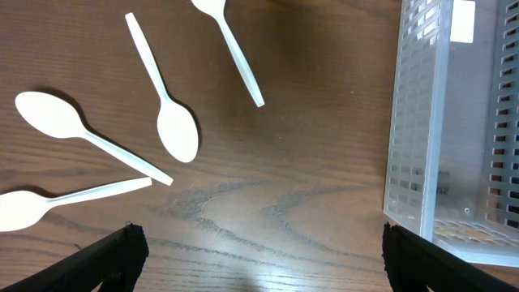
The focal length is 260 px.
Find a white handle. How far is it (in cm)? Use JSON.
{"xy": [122, 154], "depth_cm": 27.4}
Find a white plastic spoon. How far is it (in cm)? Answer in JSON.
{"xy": [24, 206], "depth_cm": 26.9}
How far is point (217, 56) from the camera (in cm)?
27.8
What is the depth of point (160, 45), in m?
0.276
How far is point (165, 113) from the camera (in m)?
0.275
